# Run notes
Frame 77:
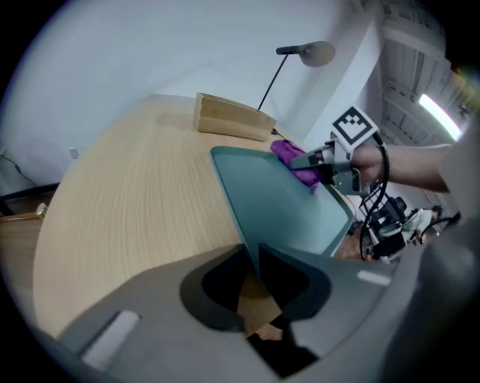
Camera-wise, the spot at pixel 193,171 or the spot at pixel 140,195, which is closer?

The spot at pixel 140,195 is in front.

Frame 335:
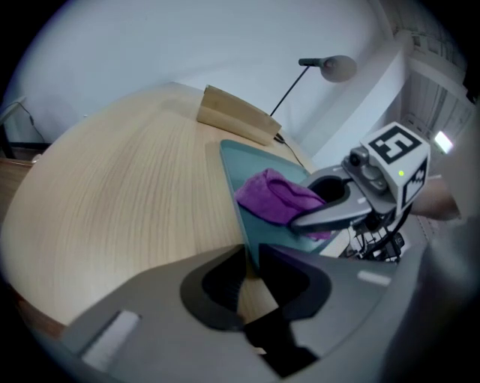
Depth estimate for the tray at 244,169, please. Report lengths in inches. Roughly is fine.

It's 8 inches away.

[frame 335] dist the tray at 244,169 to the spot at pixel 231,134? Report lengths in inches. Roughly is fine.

Roughly 6 inches.

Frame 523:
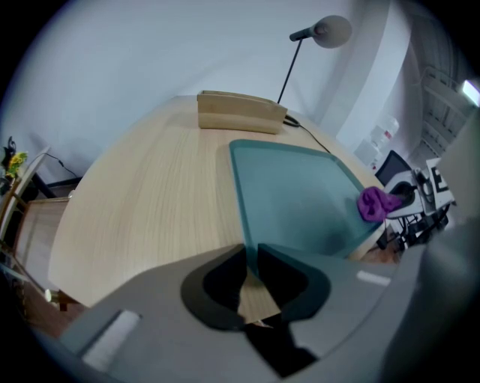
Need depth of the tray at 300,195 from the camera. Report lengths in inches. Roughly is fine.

Depth: 7 inches.

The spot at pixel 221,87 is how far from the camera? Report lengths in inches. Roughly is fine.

Looks like 23 inches.

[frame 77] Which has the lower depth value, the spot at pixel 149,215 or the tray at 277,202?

The spot at pixel 149,215 is closest.

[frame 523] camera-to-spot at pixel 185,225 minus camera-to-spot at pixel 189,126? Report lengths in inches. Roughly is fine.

My estimate is -6 inches.

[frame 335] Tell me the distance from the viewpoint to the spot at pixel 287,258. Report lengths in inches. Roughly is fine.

Depth: 3 inches.

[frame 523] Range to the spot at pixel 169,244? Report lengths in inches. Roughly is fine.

Estimated at 4 inches.

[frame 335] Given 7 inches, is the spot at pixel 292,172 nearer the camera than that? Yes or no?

no

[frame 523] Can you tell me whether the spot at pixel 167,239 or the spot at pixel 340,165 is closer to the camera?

Going with the spot at pixel 167,239.

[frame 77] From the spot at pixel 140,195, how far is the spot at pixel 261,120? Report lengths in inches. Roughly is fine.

Approximately 13 inches.

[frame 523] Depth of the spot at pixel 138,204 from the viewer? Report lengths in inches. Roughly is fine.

Close to 4 inches.

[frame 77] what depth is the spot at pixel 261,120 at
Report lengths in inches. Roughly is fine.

I'd estimate 11 inches.

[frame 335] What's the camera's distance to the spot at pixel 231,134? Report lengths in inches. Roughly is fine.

The camera is 11 inches from the spot at pixel 231,134.

